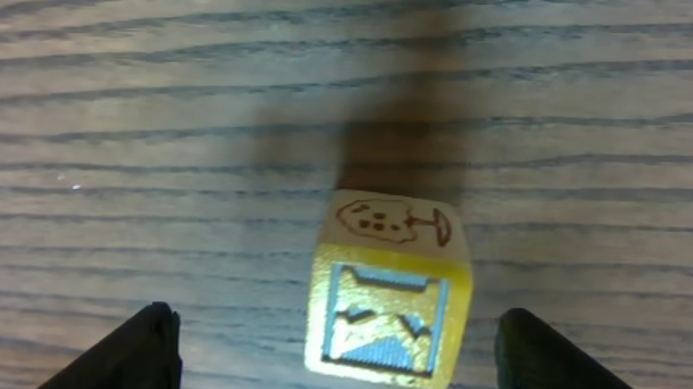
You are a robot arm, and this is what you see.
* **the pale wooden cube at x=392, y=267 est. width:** 3.1 centimeters.
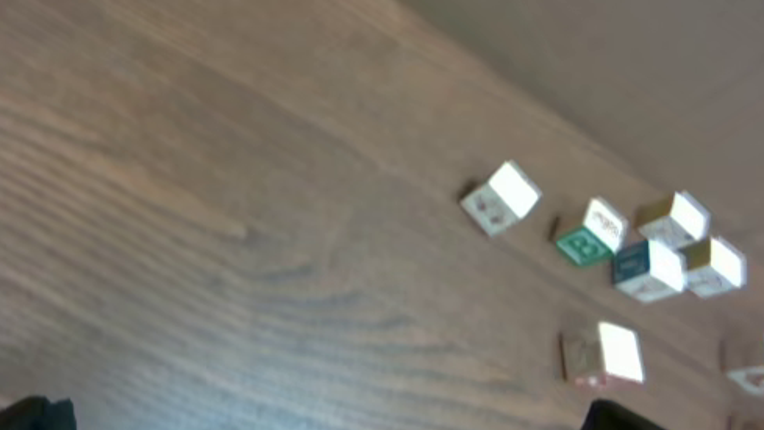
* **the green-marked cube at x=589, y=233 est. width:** 4.5 centimeters.
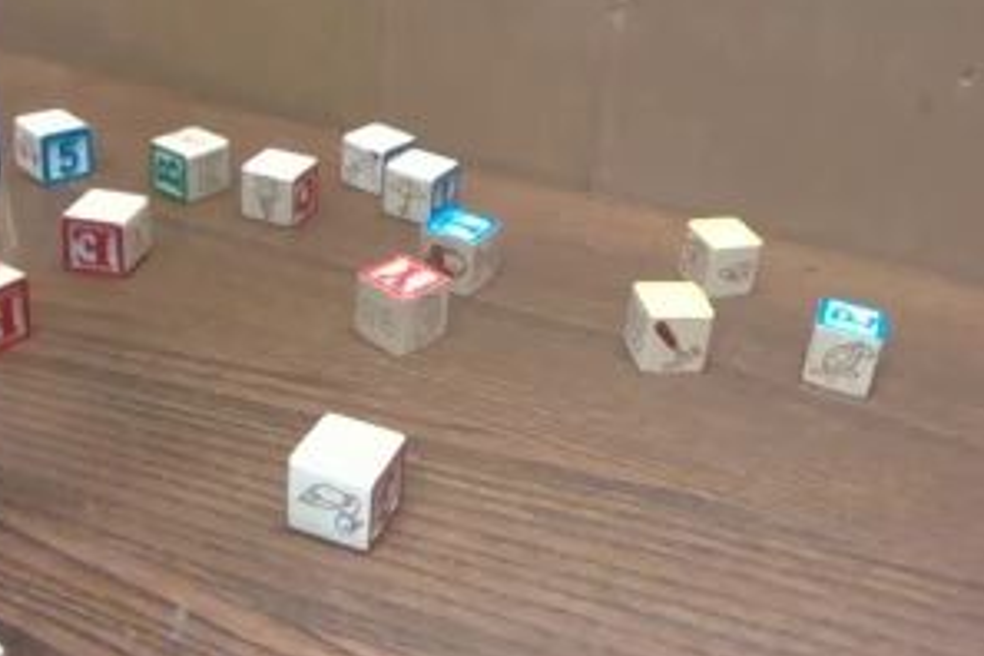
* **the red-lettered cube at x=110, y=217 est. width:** 3.8 centimeters.
